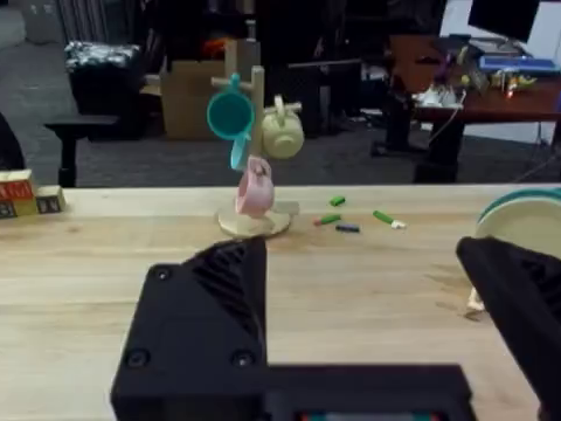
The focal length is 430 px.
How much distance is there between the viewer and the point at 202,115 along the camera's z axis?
3.19 meters

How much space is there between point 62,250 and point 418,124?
10.688 ft

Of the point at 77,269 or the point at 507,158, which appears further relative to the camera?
the point at 507,158

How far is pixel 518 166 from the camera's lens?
2.79 m

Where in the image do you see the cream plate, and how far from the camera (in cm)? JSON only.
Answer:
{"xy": [545, 228], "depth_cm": 42.6}

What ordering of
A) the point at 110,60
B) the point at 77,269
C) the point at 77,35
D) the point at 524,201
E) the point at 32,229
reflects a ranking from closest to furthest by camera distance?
1. the point at 524,201
2. the point at 77,269
3. the point at 32,229
4. the point at 110,60
5. the point at 77,35

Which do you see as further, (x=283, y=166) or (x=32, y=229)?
(x=283, y=166)

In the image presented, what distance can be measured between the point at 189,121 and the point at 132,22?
3.809 ft

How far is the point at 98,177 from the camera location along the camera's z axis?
2694 millimetres

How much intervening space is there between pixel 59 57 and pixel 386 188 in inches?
247.82

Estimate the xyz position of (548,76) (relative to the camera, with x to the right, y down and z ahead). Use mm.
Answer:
(1092, -545, 1776)

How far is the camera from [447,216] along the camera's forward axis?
24.61 inches

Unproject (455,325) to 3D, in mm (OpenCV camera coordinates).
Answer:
(179, 118, 441)

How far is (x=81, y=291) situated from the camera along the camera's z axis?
18.57 inches

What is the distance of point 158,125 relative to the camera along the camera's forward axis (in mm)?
3542

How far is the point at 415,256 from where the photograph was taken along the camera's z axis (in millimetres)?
540

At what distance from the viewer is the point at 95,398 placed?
35.8 centimetres

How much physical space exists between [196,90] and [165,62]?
49.8 centimetres
